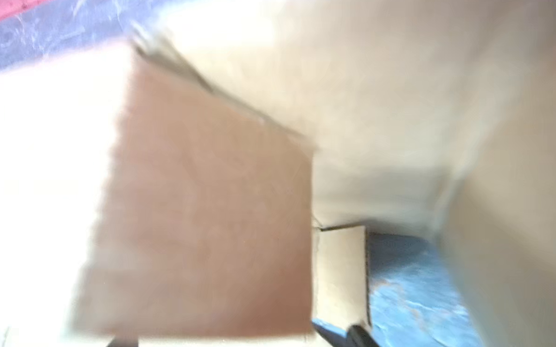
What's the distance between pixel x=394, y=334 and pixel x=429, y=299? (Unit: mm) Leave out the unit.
24
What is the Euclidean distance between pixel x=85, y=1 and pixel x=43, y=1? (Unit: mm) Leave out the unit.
96
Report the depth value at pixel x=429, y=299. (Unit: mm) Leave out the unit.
170
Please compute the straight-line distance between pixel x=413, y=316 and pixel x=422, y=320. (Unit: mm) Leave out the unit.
4
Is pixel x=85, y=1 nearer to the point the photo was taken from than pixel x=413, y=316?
nope
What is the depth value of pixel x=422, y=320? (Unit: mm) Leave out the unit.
168
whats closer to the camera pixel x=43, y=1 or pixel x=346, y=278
pixel x=346, y=278
